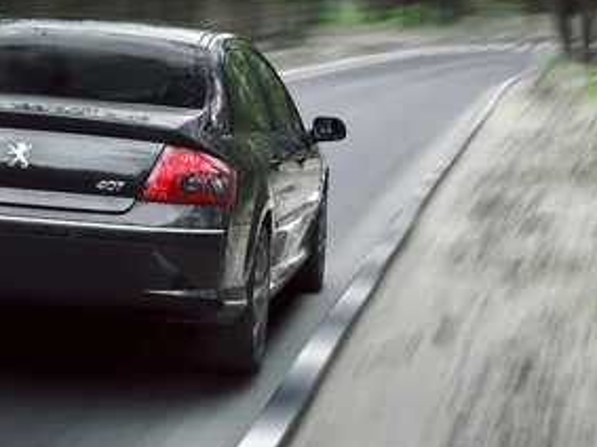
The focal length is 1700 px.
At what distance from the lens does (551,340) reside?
8656mm

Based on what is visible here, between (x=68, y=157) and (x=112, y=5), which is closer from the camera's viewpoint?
(x=68, y=157)

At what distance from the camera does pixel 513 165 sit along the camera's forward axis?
19756 millimetres

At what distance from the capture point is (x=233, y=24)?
63.2m

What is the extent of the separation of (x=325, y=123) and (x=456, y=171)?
9351mm

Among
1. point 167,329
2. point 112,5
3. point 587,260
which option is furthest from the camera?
point 112,5

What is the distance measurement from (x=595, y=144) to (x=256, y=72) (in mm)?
14463

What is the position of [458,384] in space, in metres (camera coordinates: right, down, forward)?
(0.70, 0.70, 7.47)

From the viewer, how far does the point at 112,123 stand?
22.7 ft

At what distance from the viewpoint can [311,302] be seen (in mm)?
10170

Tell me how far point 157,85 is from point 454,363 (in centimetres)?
190

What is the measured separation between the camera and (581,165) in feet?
64.9

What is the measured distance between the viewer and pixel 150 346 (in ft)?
26.9

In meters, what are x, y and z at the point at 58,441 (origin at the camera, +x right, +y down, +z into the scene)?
(-0.90, 0.82, 6.36)

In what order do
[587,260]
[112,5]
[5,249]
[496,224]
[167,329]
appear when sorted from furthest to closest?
[112,5]
[496,224]
[587,260]
[167,329]
[5,249]

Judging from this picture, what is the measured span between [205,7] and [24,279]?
177ft

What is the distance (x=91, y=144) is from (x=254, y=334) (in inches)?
53.2

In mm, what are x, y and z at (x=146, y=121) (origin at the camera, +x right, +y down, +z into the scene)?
(-631, -425, 7037)

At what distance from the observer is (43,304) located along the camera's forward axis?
6855mm

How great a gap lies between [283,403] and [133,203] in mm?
1009

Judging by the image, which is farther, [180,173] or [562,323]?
[562,323]

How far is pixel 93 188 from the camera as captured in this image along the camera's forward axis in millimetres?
6828
